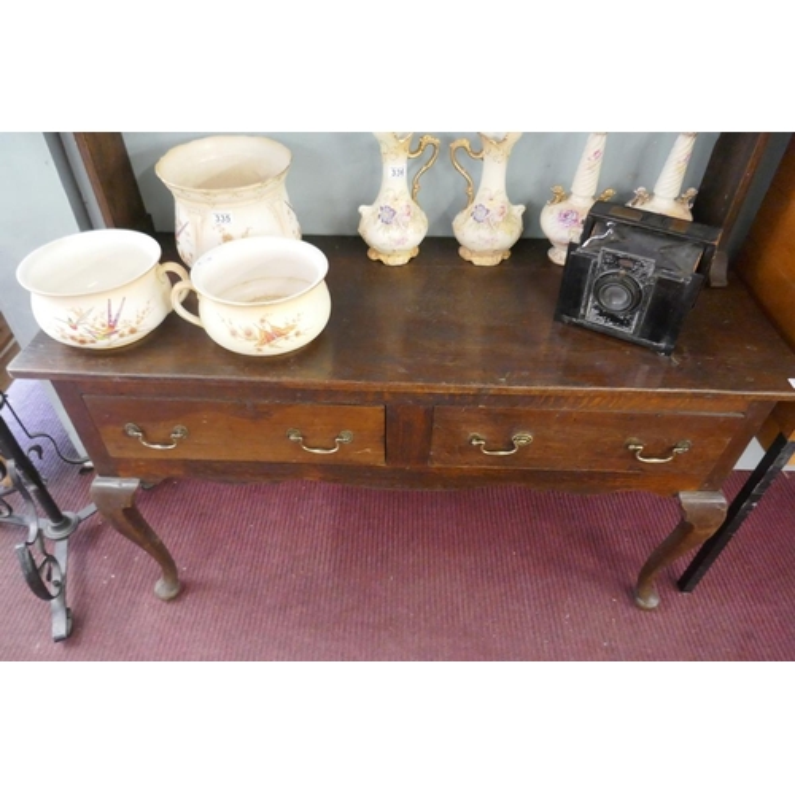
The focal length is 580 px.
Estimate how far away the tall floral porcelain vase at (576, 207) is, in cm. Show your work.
Edges: (605, 132), (549, 260)
Real size ≈ 22.5 cm
Apparent size = sqrt((605 - 549)^2 + (260 - 132)^2) = 140 px
Distance = focal length * real size / apparent size = 580 * 22.5 / 140 = 93.2 cm
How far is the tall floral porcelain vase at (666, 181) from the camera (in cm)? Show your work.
Edges: (685, 132), (685, 220)
Real size ≈ 13.9 cm
Apparent size = 220 - 132 = 88 px
Distance = focal length * real size / apparent size = 580 * 13.9 / 88 = 91.6 cm
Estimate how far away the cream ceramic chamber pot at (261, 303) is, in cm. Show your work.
Edges: (171, 299), (331, 299)
Real size ≈ 22.0 cm
Apparent size = 331 - 171 = 160 px
Distance = focal length * real size / apparent size = 580 * 22.0 / 160 = 79.8 cm
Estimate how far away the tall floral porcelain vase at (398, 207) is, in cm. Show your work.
Edges: (405, 132), (387, 265)
Real size ≈ 21.6 cm
Apparent size = sqrt((405 - 387)^2 + (265 - 132)^2) = 134 px
Distance = focal length * real size / apparent size = 580 * 21.6 / 134 = 93.5 cm
